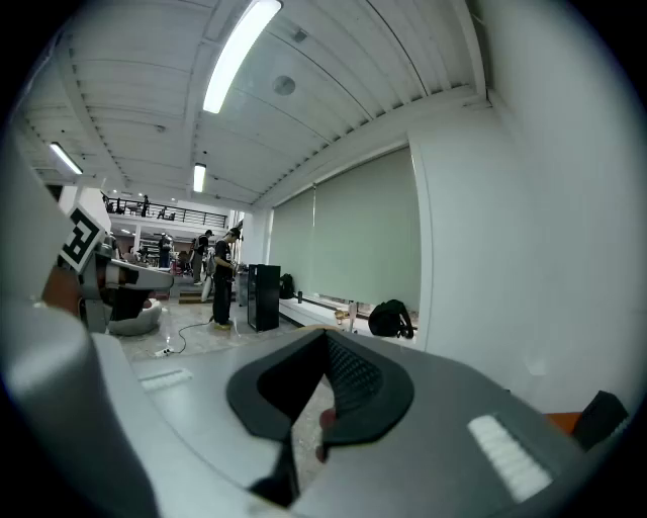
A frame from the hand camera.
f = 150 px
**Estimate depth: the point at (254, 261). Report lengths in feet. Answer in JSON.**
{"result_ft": 13.4}

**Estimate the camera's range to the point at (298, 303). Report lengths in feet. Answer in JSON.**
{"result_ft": 8.6}

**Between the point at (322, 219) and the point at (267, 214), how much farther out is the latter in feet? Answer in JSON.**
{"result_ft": 4.4}

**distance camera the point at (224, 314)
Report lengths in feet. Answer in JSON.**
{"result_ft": 6.9}

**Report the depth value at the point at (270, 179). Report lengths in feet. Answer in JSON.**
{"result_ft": 9.9}

